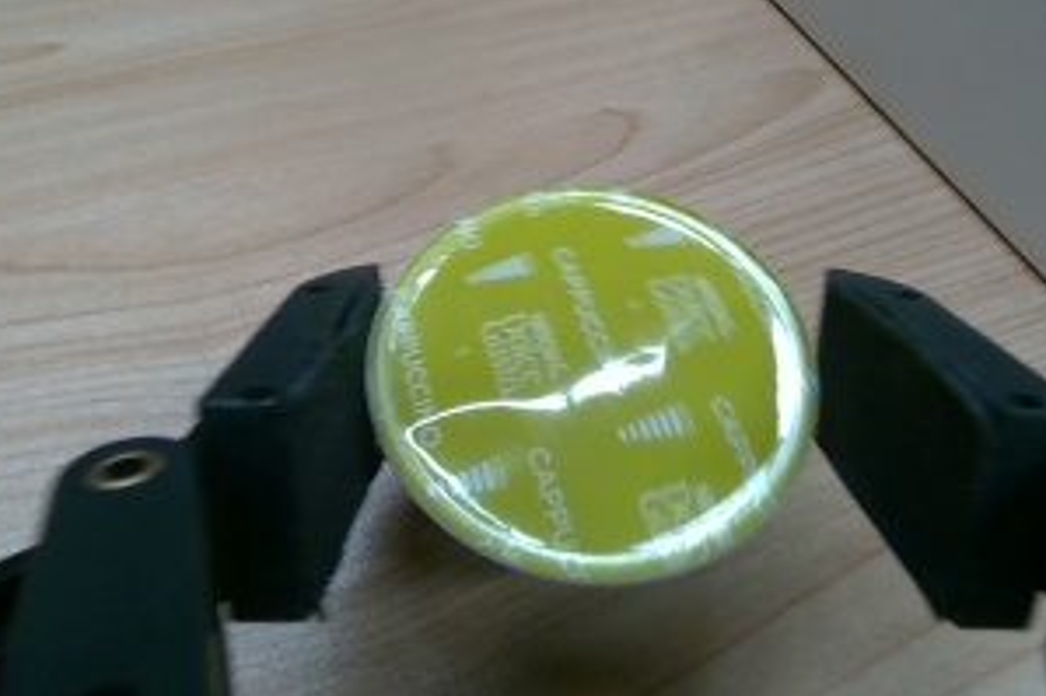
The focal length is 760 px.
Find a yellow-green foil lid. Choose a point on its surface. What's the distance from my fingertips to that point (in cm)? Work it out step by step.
Where the fingertips would meet: pixel (593, 323), depth ≈ 11.2 cm
Yellow-green foil lid: pixel (592, 393), depth ≈ 7.8 cm
Ahead = object depth − fingertip depth = 7.8 − 11.2 = -3.4 cm
Right of the fingertips ≈ -0.3 cm
Down from the fingertips ≈ 0.5 cm
Distance = √(ahead² + right² + down²) = √((-3.4)² + (-0.3)² + 0.5²) = 3.4 cm
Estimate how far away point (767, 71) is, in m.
0.181
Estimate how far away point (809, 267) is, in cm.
14.7
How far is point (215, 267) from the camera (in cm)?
13.7
